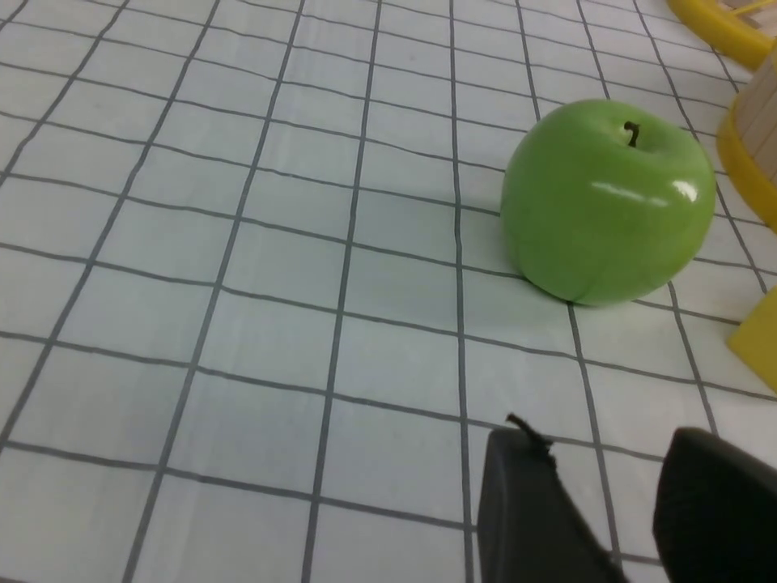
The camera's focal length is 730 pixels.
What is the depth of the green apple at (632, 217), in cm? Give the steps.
Actual size ≈ 7.6 cm
Opposite edges: (508, 164), (700, 246)
Size in the image = √((700 − 508)² + (246 − 164)²) = 209 px
Distance = focal length × actual size ÷ size in the image = 730 × 7.6 ÷ 209 = 26.5 cm
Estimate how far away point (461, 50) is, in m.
0.442
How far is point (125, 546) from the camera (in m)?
0.203
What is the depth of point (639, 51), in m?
0.487
